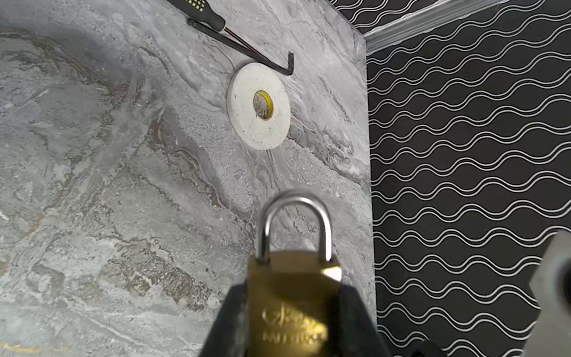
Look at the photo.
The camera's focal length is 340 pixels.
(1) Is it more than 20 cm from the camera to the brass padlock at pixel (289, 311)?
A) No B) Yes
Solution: A
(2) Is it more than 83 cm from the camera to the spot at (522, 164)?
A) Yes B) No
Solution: B
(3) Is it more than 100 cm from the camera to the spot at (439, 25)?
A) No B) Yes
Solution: A
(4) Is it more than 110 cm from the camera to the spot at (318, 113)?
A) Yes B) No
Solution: B
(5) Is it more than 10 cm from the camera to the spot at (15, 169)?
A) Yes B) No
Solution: A
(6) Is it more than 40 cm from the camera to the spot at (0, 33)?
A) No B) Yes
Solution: A
